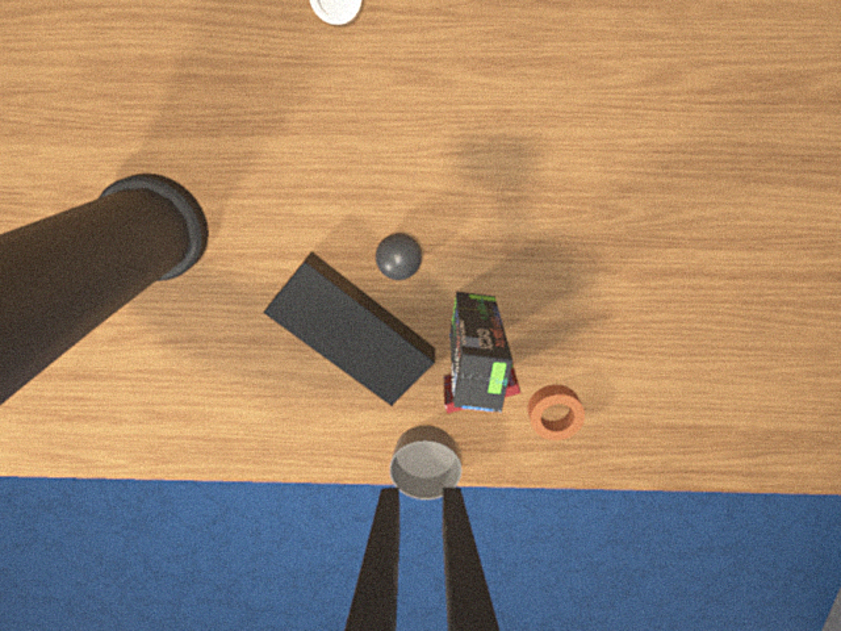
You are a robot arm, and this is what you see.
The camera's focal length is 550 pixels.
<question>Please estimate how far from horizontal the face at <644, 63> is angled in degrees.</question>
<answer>0 degrees</answer>
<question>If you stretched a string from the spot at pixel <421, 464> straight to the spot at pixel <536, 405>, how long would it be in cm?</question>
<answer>14 cm</answer>
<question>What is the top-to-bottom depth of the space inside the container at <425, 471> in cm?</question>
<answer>3 cm</answer>
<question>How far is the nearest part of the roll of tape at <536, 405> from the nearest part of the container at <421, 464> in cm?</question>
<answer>8 cm</answer>
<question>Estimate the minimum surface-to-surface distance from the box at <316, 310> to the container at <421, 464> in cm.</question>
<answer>4 cm</answer>
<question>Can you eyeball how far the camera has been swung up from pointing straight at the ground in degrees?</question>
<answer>23 degrees</answer>
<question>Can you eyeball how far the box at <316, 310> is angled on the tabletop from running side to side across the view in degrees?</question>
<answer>41 degrees</answer>
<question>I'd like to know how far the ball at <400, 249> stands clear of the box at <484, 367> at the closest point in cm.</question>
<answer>4 cm</answer>
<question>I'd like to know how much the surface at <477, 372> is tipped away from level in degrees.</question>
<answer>0 degrees</answer>
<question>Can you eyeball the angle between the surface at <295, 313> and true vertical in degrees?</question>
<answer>90 degrees</answer>
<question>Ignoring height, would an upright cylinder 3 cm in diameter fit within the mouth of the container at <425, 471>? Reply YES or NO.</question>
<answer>YES</answer>
